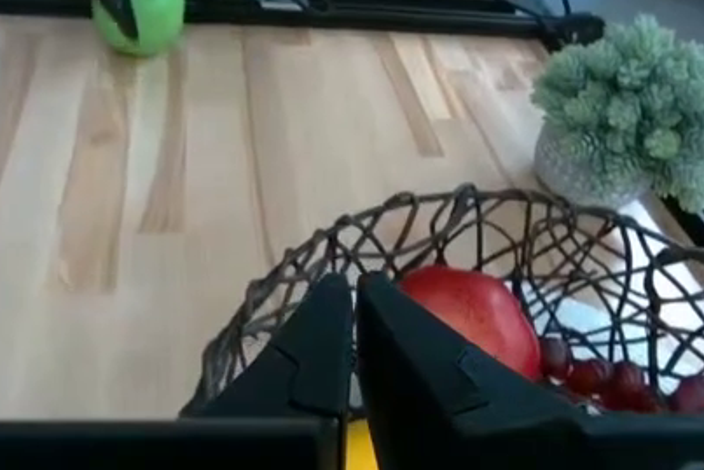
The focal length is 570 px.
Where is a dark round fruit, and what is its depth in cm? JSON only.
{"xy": [694, 393], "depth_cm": 27.9}
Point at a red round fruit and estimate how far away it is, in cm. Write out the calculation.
Position in the image: (465, 297)
Opposite edges: (426, 268), (539, 350)
Span in pixels = √((539 − 426)² + (350 − 268)²) = 140 px
Real span ≈ 6.3 cm
Depth = focal length × real span ÷ span in pixels = 570 × 6.3 ÷ 140 = 25.6 cm
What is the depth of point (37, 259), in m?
0.365
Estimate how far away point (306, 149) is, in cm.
47.4
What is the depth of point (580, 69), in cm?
41.3
